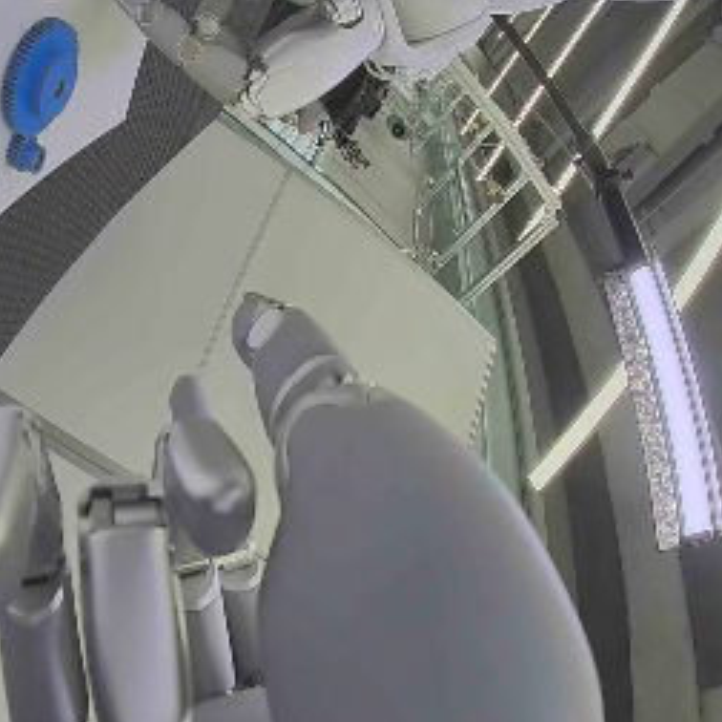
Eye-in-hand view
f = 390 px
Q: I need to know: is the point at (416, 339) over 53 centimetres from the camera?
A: yes
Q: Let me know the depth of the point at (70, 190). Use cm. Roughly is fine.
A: Its depth is about 27 centimetres.
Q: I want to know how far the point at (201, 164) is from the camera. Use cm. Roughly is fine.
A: Roughly 81 centimetres.
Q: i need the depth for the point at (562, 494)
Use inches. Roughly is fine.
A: Its depth is about 73 inches.
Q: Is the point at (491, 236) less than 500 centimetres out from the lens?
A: yes
